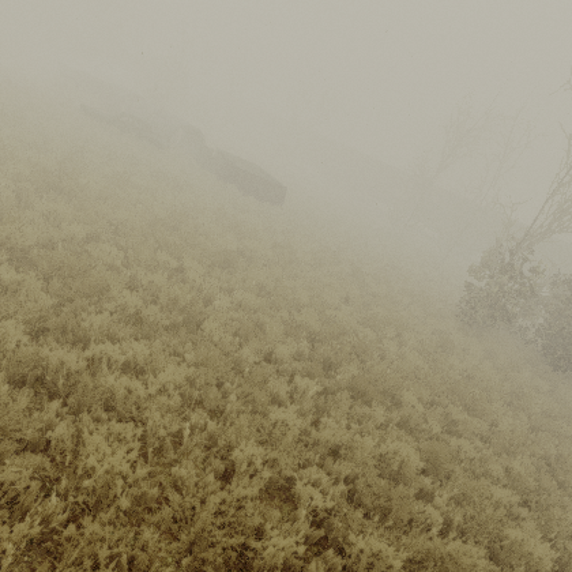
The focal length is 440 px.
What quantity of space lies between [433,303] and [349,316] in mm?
7933

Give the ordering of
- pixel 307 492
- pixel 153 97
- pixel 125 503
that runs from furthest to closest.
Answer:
pixel 153 97, pixel 307 492, pixel 125 503

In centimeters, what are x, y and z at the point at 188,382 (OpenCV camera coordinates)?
(-149, 149, 654)

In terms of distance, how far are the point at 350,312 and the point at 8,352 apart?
355 inches

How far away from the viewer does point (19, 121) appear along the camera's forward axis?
1588 centimetres

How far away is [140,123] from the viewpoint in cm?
2436

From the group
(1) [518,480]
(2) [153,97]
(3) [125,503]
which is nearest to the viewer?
(3) [125,503]

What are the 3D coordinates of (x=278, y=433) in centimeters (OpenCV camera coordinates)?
(-10, 198, 563)

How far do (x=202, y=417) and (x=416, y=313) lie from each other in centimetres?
1139

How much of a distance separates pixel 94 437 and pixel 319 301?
789 centimetres

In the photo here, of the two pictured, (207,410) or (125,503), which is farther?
(207,410)

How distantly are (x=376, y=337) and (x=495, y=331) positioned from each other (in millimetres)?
8863

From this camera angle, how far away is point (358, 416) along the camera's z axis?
7.34 m

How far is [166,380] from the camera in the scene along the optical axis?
5.68m

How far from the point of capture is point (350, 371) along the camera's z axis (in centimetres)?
859

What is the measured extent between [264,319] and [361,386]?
9.22 ft

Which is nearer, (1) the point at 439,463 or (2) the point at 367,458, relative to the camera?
(2) the point at 367,458

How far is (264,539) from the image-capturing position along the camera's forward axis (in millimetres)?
4314

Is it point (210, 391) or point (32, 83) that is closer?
point (210, 391)

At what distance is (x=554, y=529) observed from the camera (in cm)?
645

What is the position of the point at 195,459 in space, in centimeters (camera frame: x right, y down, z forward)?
(-113, 219, 528)
